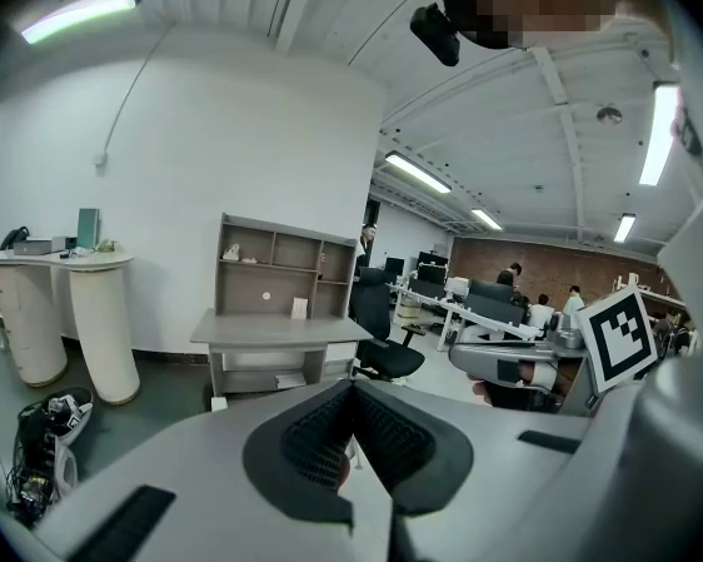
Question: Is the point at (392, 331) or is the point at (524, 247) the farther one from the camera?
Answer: That's the point at (524, 247).

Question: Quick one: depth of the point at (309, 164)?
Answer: It's roughly 4.0 feet from the lens.

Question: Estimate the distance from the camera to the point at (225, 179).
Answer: Approximately 3.3 feet.

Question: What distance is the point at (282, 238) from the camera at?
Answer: Maybe 4.0 feet.

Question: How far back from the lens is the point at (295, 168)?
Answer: 3.9 feet or so.

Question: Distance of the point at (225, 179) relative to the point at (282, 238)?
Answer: About 1.7 feet apart.

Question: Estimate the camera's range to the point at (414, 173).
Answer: Maybe 7.7 feet.

